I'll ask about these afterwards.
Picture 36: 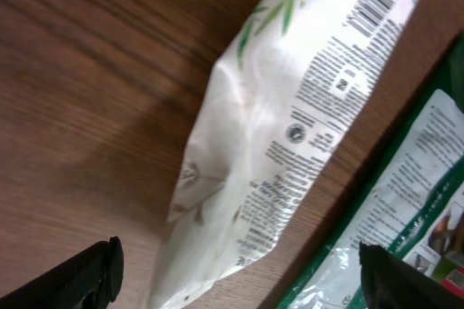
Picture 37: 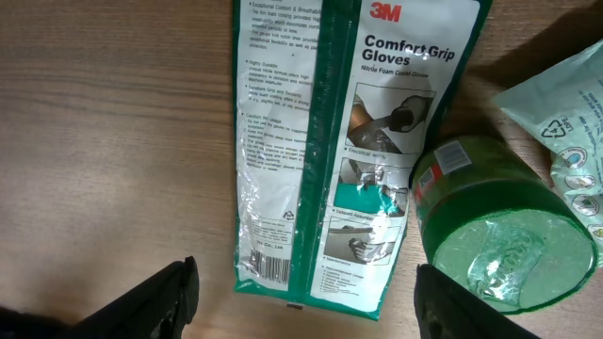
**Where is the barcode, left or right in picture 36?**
right

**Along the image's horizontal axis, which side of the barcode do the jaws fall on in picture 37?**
left

